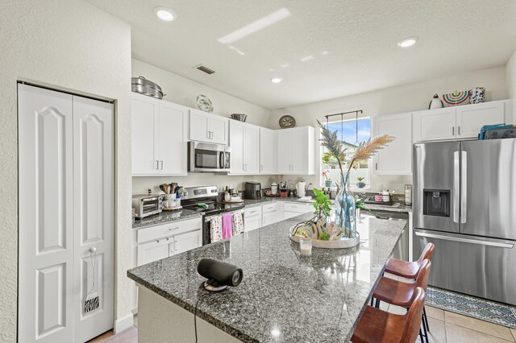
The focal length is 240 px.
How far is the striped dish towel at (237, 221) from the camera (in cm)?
350.6
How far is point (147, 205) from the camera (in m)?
2.67
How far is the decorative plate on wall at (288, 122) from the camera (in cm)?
507.4
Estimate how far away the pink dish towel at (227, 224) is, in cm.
331.8
